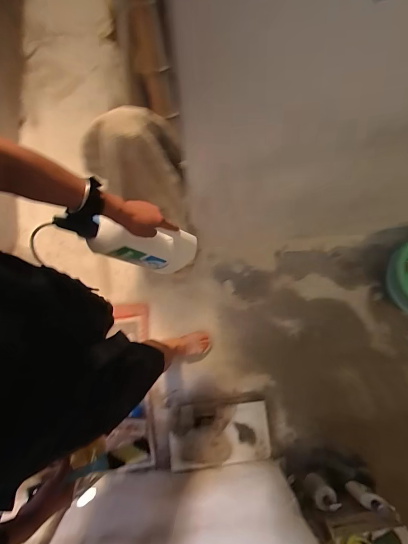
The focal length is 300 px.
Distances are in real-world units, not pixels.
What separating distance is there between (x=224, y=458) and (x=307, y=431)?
1.212 feet

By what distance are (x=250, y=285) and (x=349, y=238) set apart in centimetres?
49.3

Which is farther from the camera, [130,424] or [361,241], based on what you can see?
[361,241]

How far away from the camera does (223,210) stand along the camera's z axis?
0.973 m

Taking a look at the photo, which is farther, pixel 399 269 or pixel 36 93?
pixel 36 93

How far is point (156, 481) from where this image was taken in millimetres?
1099

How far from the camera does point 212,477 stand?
1063 millimetres

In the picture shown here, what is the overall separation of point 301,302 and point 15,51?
71.38 inches

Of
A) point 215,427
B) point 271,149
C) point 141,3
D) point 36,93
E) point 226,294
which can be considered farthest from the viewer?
point 36,93

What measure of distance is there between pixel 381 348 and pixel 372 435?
0.350 meters

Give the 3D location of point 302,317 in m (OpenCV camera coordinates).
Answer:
(0.435, 0.201, 1.328)

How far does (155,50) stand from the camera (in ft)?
3.048

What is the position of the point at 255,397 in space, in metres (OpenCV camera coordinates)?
(0.213, 0.519, 1.242)

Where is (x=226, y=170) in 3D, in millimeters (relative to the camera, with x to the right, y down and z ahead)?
(57, -250, 754)

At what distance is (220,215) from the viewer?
1.005 m

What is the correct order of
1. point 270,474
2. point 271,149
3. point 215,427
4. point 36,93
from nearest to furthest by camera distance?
point 271,149
point 270,474
point 215,427
point 36,93

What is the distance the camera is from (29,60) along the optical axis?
1560mm

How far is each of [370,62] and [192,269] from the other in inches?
38.54

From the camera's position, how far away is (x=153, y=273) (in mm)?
1314

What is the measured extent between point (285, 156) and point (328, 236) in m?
0.773

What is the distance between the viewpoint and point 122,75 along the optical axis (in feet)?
5.304

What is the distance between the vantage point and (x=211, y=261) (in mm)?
1335

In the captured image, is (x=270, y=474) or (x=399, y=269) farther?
(x=399, y=269)
